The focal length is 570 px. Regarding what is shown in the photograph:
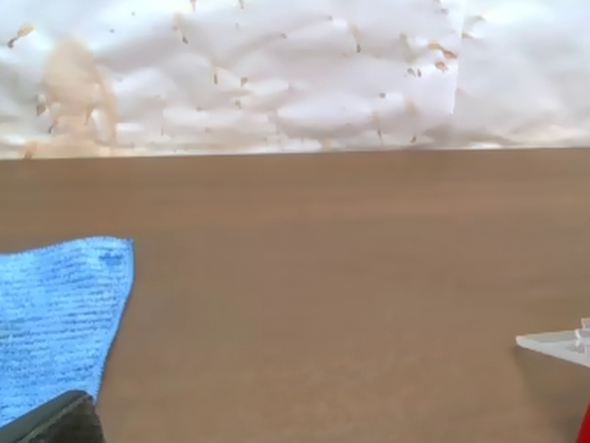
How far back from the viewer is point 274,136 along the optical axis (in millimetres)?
620

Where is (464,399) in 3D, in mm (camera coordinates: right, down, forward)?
(99, 104, 322)

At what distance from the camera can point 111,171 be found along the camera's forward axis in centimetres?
58.1

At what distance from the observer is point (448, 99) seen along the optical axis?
61.9cm

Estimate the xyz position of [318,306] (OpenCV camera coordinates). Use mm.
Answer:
(18, 59, 397)

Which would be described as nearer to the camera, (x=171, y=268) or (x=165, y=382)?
(x=165, y=382)

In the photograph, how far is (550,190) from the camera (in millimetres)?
552

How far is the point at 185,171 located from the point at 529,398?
0.39m

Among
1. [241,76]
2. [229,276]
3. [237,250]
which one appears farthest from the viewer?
[241,76]

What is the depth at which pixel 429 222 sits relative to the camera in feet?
1.63

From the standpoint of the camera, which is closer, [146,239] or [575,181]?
[146,239]

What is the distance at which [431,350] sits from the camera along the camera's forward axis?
0.36 meters

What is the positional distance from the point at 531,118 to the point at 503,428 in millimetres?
442

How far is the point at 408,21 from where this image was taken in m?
0.58

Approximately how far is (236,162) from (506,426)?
0.39m

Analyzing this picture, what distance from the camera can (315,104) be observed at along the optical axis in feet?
2.00

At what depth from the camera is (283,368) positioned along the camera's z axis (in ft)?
1.14

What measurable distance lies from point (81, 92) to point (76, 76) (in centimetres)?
1.6

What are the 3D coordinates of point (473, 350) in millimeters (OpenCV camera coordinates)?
(115, 83, 357)

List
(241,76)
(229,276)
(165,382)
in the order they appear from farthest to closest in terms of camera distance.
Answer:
(241,76)
(229,276)
(165,382)

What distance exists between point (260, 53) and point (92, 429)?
518 millimetres

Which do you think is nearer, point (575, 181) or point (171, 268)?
point (171, 268)

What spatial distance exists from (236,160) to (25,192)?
19.5 centimetres
